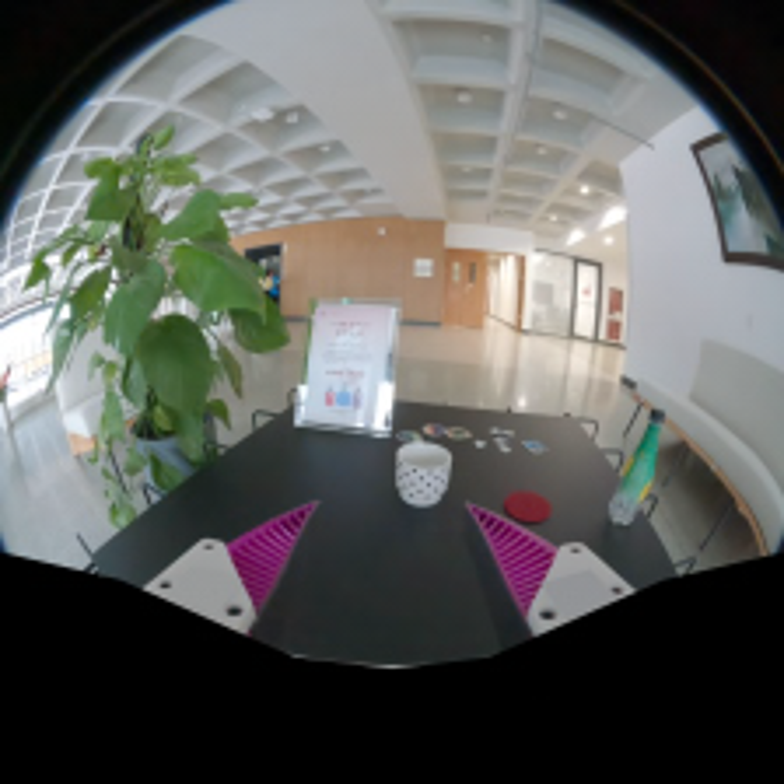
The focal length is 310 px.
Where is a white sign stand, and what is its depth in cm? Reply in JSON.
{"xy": [351, 365], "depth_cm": 74.8}
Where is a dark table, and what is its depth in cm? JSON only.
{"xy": [334, 579], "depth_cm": 32.2}
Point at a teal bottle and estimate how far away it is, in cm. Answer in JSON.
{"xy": [638, 474], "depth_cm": 35.4}
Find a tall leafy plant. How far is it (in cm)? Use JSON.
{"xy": [148, 309], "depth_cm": 38.4}
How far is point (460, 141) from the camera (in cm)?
330.4
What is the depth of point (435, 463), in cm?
46.6
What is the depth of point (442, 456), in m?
0.491
